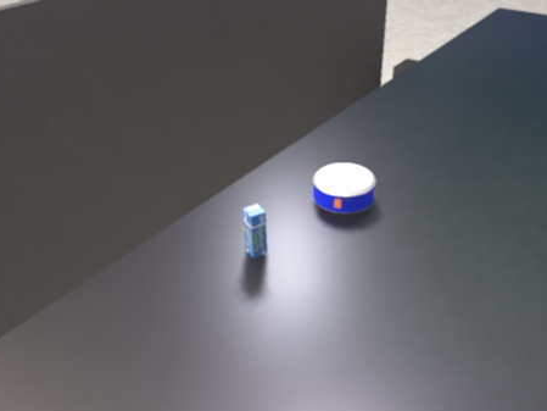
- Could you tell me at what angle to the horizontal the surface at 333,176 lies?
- roughly 0°
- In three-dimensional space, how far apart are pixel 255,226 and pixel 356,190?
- roughly 158 millimetres
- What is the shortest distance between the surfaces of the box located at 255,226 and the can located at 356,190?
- roughly 111 millimetres
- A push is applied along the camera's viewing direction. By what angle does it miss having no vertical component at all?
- roughly 33°
